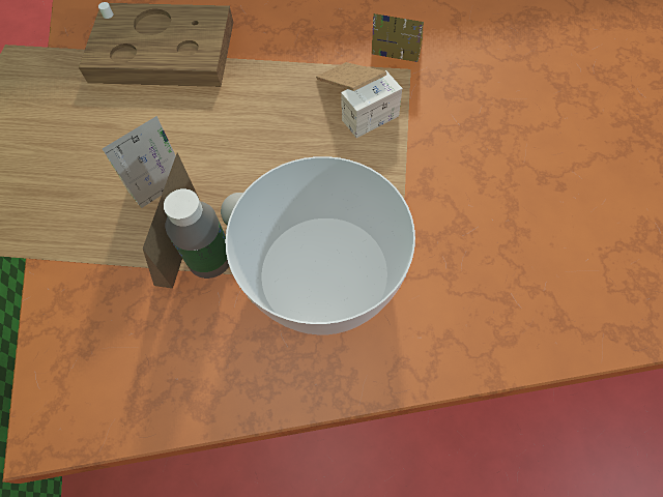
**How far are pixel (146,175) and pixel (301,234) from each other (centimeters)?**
17.0 cm

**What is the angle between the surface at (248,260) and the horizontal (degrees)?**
75 deg

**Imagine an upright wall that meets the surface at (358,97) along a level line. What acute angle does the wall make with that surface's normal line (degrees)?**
0 deg

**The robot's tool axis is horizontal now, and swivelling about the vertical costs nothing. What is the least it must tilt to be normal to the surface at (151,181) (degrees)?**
0 deg

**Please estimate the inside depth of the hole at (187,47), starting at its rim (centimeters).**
0.5 cm

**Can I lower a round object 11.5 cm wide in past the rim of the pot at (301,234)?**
yes

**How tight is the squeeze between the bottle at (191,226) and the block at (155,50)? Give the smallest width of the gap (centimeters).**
20.9 cm

